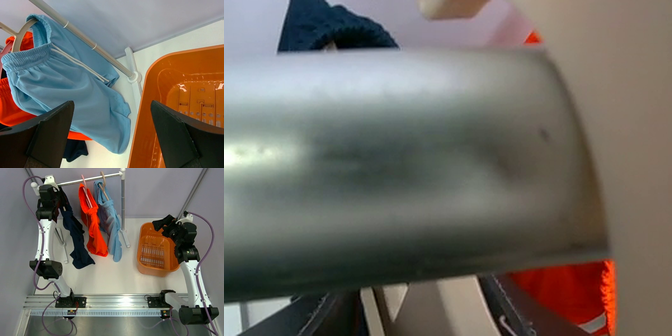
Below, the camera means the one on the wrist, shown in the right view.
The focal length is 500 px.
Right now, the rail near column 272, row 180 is 122 millimeters from the gripper tips.
